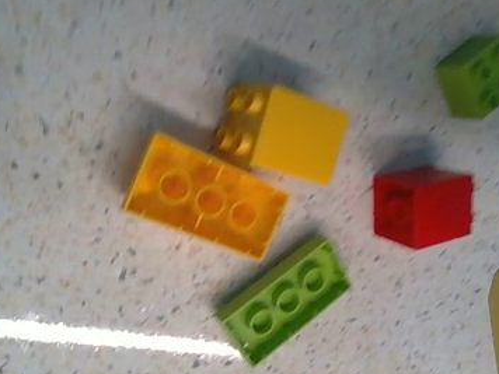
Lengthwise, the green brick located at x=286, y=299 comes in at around six centimetres.
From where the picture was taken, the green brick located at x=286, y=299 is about twenty-six centimetres away.
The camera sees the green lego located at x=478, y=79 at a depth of twenty-seven centimetres.
